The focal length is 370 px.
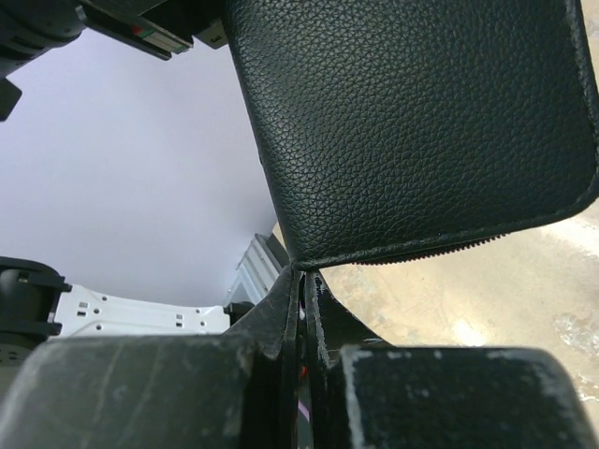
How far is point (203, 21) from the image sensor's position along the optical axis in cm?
15.1

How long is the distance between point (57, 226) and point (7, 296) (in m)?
0.303

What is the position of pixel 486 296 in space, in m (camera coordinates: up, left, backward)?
(-0.071, -0.189, -0.387)

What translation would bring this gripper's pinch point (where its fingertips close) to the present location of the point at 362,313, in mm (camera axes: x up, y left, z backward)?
(-98, -79, -363)

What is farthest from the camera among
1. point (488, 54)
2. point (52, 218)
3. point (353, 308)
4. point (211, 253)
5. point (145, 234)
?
point (211, 253)

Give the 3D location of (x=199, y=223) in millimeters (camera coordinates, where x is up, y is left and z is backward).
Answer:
(14, 214, -734)

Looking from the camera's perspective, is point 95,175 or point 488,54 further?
point 95,175

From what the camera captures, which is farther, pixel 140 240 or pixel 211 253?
pixel 211 253

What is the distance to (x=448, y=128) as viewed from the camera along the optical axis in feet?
0.375

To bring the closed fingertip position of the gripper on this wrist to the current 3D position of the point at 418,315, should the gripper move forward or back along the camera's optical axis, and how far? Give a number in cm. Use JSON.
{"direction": "forward", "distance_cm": 29.3}

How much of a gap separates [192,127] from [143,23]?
1.737 feet

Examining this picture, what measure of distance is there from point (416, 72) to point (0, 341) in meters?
0.404

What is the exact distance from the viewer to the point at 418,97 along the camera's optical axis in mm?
116

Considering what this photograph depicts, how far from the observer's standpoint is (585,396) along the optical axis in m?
0.300

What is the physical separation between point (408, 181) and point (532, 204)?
0.037 metres

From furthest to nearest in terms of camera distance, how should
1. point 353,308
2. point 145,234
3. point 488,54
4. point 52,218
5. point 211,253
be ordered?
point 211,253 > point 145,234 > point 52,218 > point 353,308 > point 488,54

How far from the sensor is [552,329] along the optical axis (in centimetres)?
33.1

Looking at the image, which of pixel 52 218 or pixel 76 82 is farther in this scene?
pixel 52 218

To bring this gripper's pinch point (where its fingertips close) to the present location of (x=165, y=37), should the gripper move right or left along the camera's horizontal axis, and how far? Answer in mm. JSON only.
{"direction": "left", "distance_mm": 58}

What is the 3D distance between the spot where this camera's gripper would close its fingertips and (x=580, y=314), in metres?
0.299

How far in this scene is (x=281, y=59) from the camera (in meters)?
0.127

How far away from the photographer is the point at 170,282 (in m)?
0.768

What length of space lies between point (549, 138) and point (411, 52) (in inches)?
1.93

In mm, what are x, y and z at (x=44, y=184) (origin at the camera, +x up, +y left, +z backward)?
(72, 414, -574)

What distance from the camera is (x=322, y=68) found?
0.404 ft

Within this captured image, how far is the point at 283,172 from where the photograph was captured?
131 millimetres

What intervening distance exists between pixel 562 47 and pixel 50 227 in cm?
70.9
